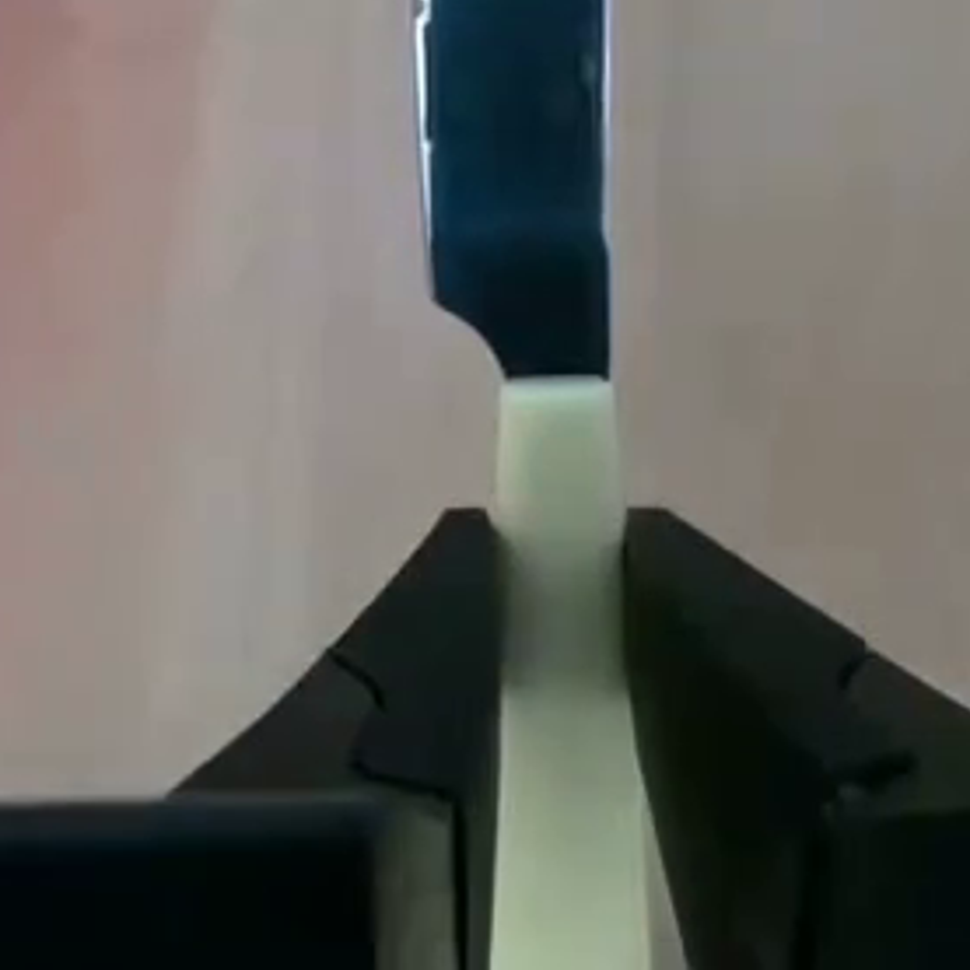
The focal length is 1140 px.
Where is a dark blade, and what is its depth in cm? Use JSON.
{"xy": [520, 99], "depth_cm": 9.3}
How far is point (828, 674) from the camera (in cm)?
7.1
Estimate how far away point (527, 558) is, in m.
0.10
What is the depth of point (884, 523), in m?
0.15
